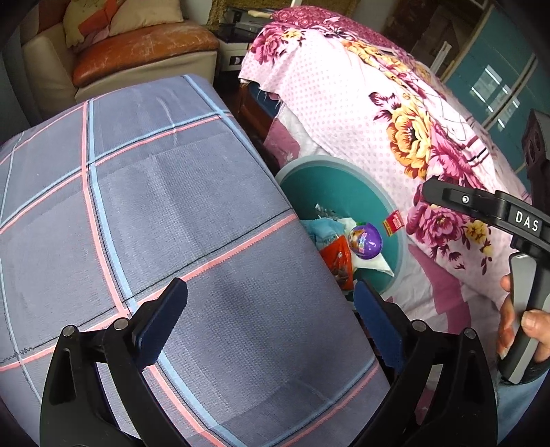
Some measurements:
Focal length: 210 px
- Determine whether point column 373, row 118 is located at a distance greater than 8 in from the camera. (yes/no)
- yes
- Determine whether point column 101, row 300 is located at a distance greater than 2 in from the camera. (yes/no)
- yes
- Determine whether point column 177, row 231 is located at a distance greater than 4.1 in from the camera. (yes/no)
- yes
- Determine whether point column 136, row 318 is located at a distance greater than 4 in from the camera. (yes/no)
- no
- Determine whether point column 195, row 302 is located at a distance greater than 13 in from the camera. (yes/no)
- no
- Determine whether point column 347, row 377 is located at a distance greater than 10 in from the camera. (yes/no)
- no
